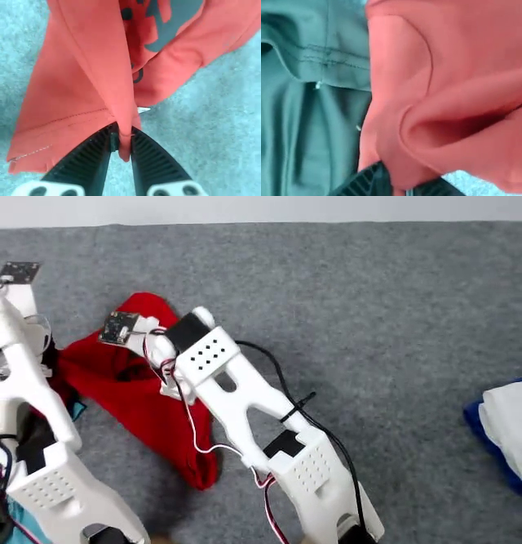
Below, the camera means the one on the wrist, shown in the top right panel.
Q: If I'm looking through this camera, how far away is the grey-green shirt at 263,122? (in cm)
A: 16.4
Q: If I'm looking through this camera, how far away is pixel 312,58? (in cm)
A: 16.0
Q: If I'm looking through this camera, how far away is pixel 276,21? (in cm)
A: 17.2
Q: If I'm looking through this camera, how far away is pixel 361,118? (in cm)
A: 17.1
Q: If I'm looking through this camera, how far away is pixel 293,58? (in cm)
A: 16.5
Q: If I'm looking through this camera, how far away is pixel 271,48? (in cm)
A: 17.0
